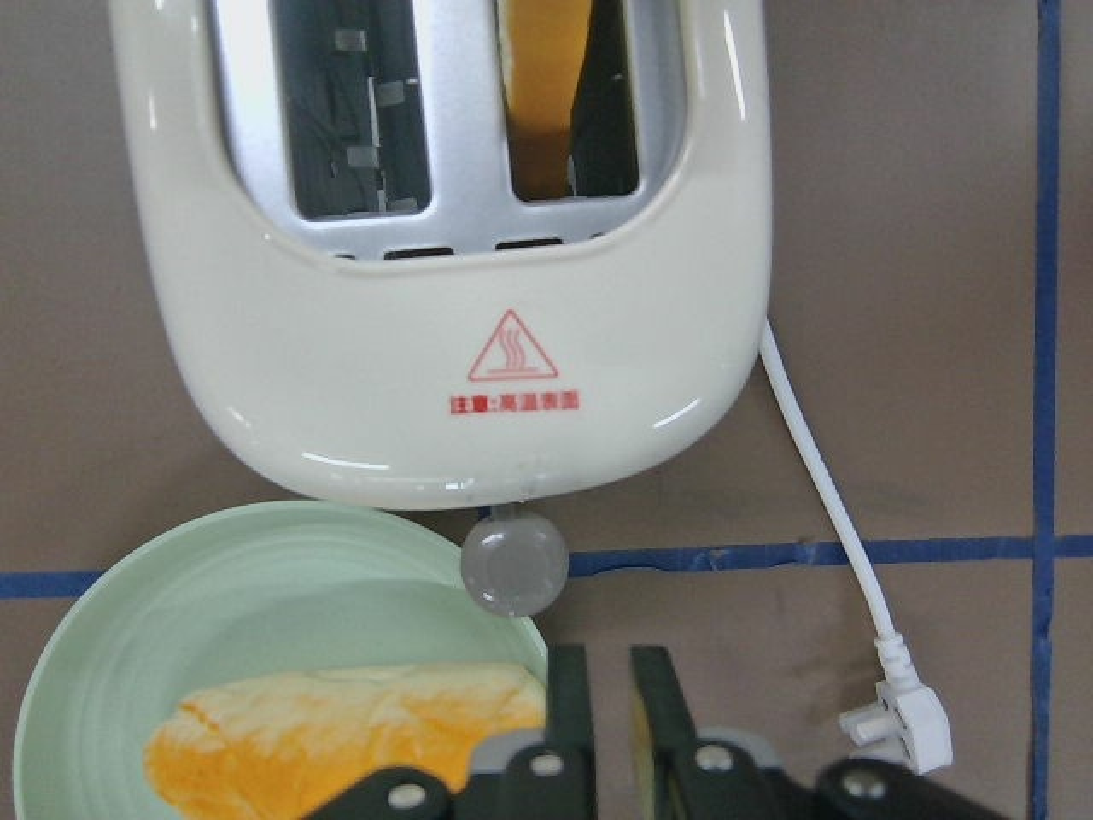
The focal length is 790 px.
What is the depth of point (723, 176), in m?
0.157
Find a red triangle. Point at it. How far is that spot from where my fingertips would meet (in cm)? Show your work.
Where the fingertips would meet: pixel (608, 696), depth ≈ 16.0 cm
Red triangle: pixel (509, 357), depth ≈ 15.5 cm
Forward = object depth - fingertip depth = 15.5 - 16.0 = -0.5 cm
Right of the fingertips ≈ -2.0 cm
Down from the fingertips ≈ -6.8 cm
Straight-line distance = sqrt(forward^2 + right^2 + down^2) = sqrt((-0.5)^2 + (-2.0)^2 + (-6.8)^2) = 7.1 cm
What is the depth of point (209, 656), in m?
0.299
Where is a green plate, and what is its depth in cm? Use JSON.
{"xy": [282, 585], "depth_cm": 30.0}
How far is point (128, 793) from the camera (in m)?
0.296
